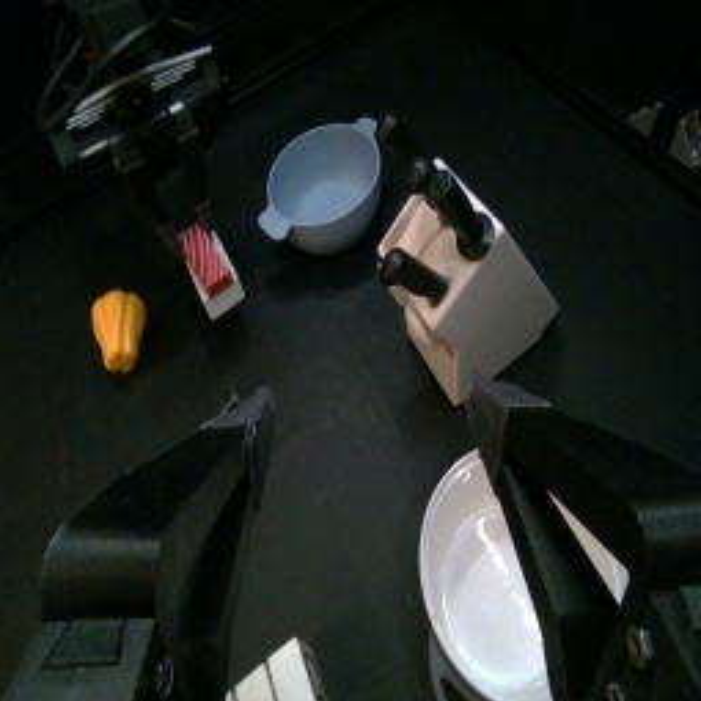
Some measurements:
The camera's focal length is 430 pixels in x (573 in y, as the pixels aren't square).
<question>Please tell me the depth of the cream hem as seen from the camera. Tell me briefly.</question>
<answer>I can't see the cream hem here.</answer>
<question>Point to a white plate, then give the depth in centimeters.</question>
<answer><507, 578>, 27.6 cm</answer>
